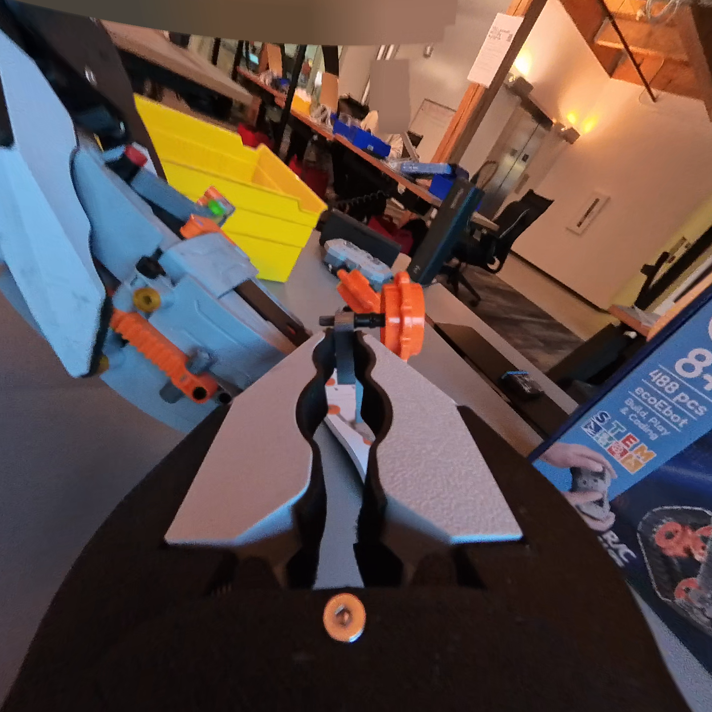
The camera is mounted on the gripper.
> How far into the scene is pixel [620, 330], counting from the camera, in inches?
63.7 inches
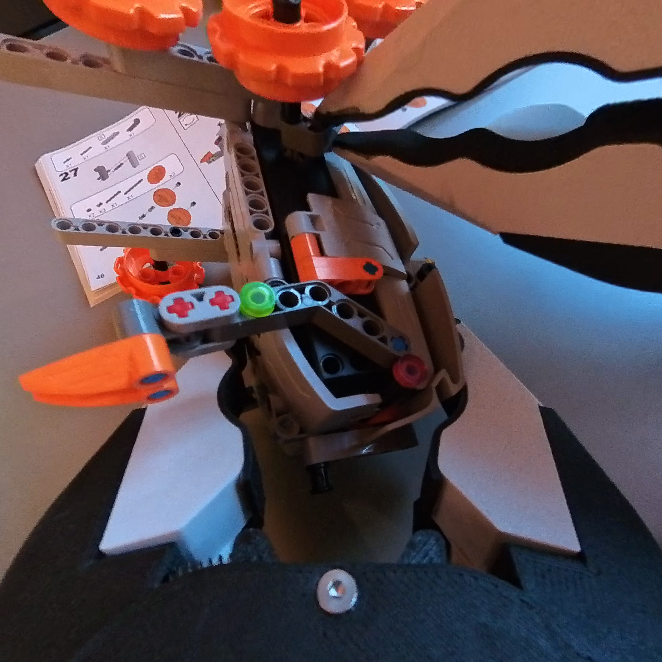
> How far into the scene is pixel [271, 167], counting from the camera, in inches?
4.6 inches
